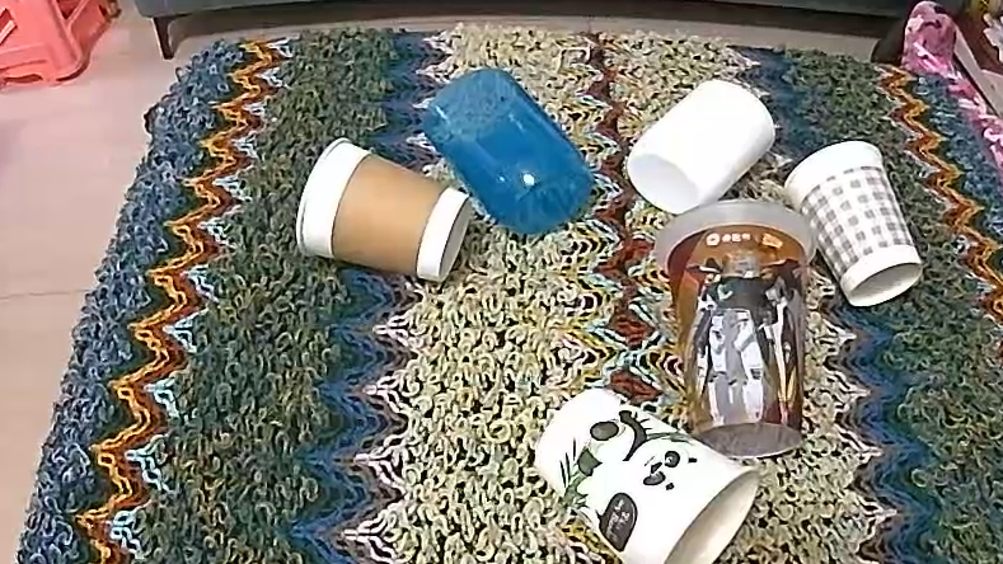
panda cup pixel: (x=646, y=489)
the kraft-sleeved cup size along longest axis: 3.6 inches
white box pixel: not in frame
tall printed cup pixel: (x=745, y=330)
